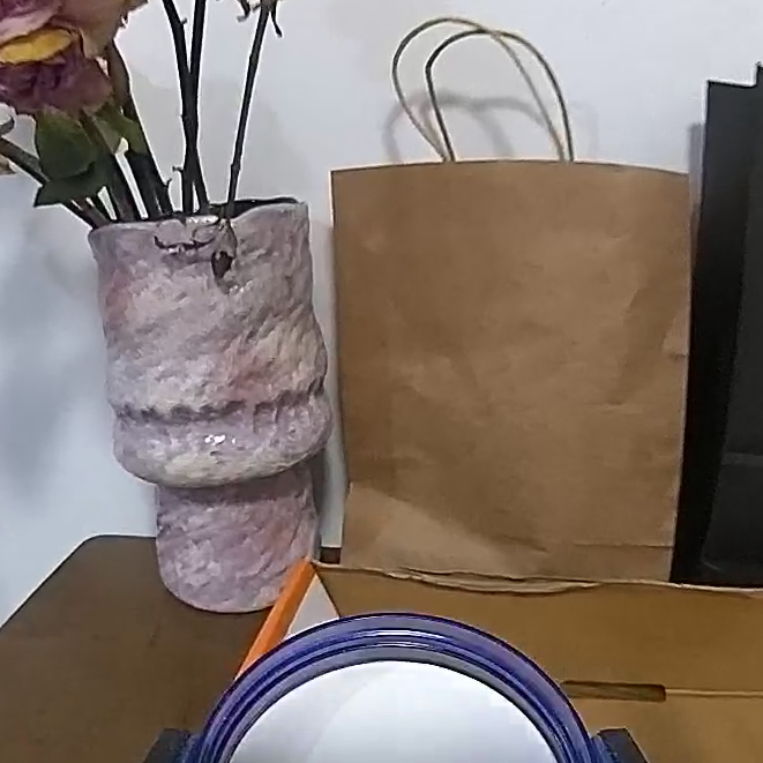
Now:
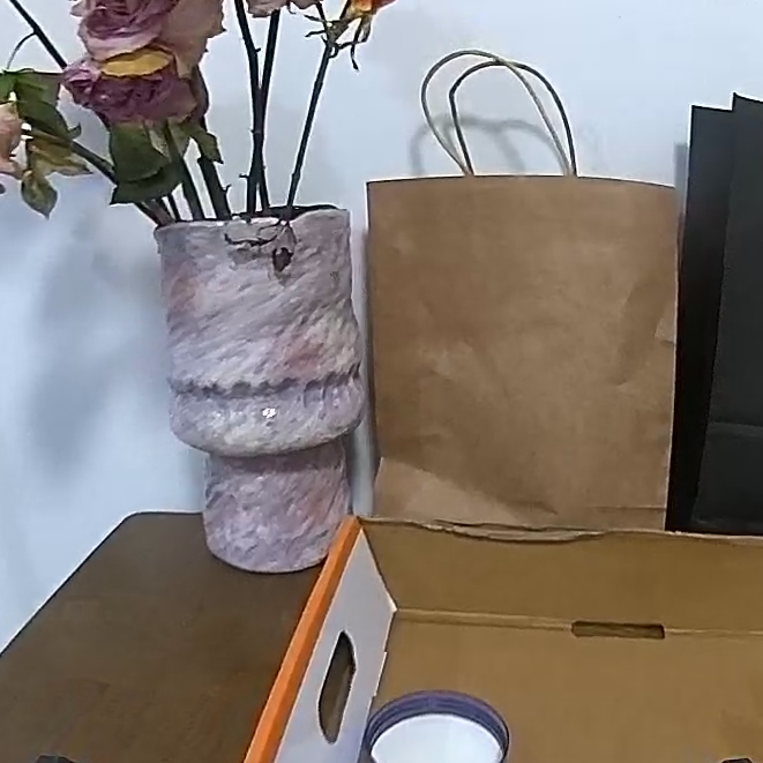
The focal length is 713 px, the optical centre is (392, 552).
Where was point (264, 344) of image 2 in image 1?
[206, 362]
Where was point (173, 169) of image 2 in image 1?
[103, 164]
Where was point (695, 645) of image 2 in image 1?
[699, 708]
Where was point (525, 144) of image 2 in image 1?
[514, 125]
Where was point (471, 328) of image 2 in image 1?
[449, 338]
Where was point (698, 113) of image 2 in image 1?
[715, 89]
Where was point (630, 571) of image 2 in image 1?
[627, 626]
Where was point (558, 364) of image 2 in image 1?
[548, 380]
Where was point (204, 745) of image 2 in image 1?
out of view
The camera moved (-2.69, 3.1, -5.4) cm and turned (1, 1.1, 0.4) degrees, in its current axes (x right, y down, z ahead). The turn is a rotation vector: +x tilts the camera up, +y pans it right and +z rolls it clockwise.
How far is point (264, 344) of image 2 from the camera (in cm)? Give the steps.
In image 1: (206, 362)
Lens distortion: too large to triangulate
Estimated depth ≈ 39.2 cm
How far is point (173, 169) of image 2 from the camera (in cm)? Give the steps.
In image 1: (103, 164)
Lens distortion: too large to triangulate
Estimated depth ≈ 35.9 cm
